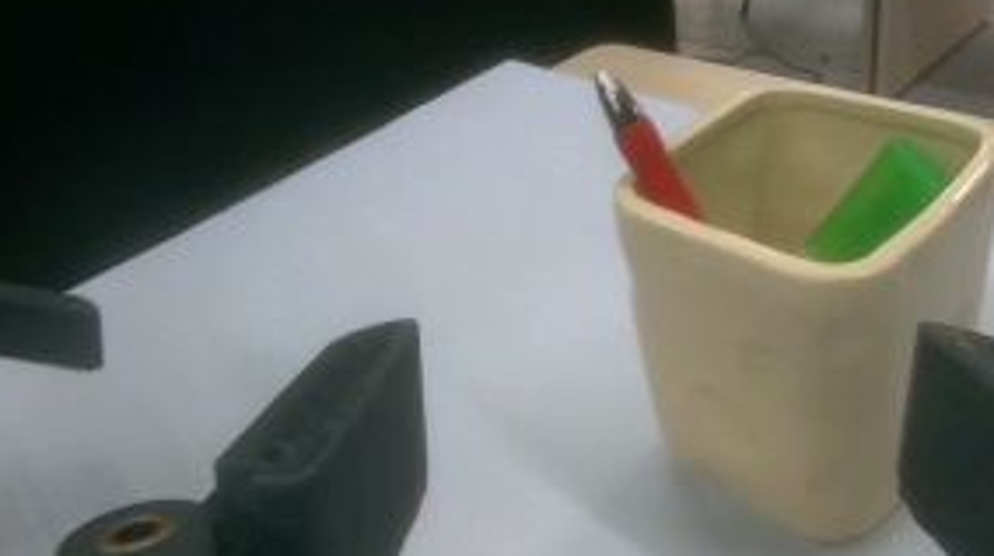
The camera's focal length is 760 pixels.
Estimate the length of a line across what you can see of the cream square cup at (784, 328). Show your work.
Physical size ≈ 13.2 cm
Edges: (755, 508), (824, 94)
Apparent size = √((824 − 755)² + (508 − 94)²) = 420 px
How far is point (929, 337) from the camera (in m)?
0.09
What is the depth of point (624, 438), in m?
0.29
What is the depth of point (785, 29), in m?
2.30
